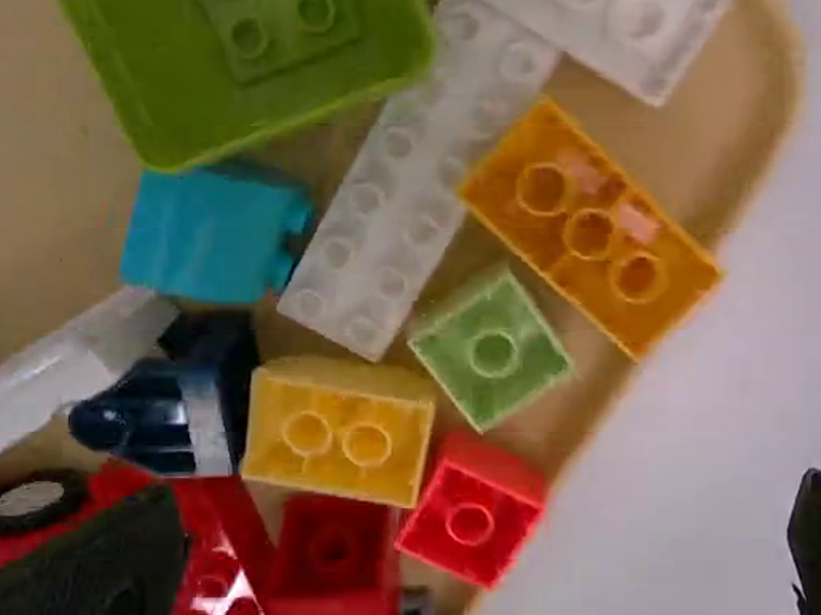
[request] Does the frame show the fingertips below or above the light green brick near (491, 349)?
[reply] below
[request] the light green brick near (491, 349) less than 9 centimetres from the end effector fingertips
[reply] yes
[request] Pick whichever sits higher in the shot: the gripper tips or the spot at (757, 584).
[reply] the gripper tips
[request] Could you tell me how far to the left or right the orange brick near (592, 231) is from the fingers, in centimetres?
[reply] right: 2.6 centimetres
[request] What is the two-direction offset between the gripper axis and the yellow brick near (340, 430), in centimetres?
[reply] left: 3.9 centimetres / down: 3.6 centimetres
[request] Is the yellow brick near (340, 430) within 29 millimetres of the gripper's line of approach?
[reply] no
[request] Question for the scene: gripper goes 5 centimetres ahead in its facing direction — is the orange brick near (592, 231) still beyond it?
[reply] yes
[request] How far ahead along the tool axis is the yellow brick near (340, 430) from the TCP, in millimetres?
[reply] ~62 millimetres
